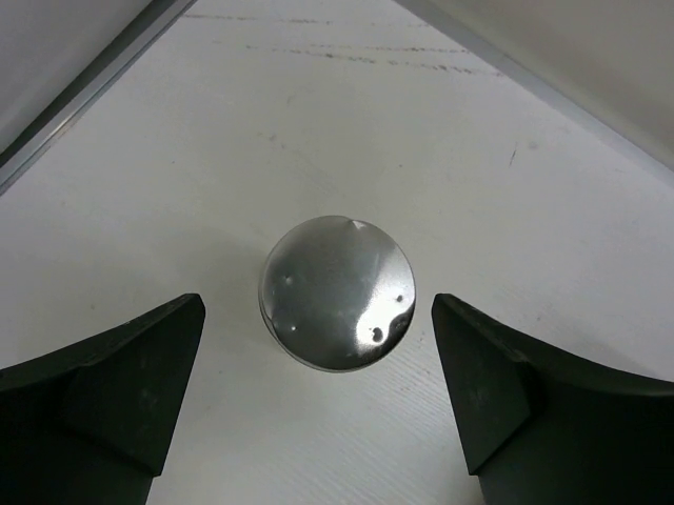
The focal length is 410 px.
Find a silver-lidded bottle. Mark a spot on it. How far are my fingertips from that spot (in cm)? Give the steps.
Where the fingertips would meet: pixel (316, 304), depth ≈ 14.9 cm
Silver-lidded bottle: pixel (338, 294), depth ≈ 14.9 cm
Forward = object depth - fingertip depth = 14.9 - 14.9 = 0.0 cm
Right of the fingertips ≈ 0.8 cm
Down from the fingertips ≈ -0.4 cm
Distance = √(forward² + right² + down²) = √(0.0² + 0.8² + (-0.4)²) = 0.9 cm
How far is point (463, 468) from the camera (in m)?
0.28
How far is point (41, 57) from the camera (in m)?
0.31
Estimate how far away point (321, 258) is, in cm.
15.0
